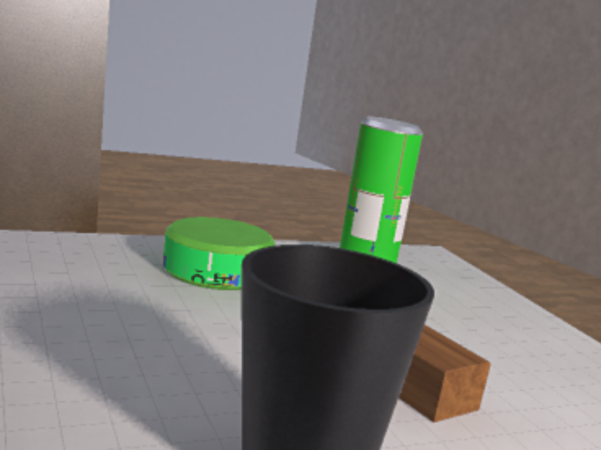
Q: Camera-wise, the spot at pixel [330, 328] or the can near [211, 250], which is closer?
A: The spot at pixel [330, 328].
Q: What distance is there between the can near [211, 250] and the cup near [322, 367]?
A: 28.4 cm.
Q: Say which is nearer to the lens: the spot at pixel [82, 141] or the cup near [322, 367].
A: The cup near [322, 367].
Q: At what distance from the camera does the spot at pixel [376, 279] appear?
A: 33.4 cm.
Q: Depth reading at the spot at pixel [165, 357]?
A: 43.5 cm.
Q: In this photo, does the spot at pixel [472, 442] lie less than 77 cm from the point the shot was taken from? Return a boolean.
A: True
